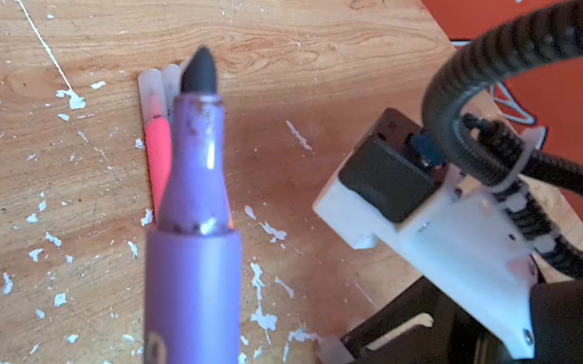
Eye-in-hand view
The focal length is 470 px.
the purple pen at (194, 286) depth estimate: 0.065 m
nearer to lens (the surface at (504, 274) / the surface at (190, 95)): the surface at (190, 95)
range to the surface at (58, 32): 0.259 m
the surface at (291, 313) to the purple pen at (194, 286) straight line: 0.223 m
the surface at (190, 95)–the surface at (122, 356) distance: 0.172 m
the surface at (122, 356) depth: 0.203 m
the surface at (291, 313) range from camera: 0.281 m
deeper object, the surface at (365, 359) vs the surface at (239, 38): the surface at (239, 38)
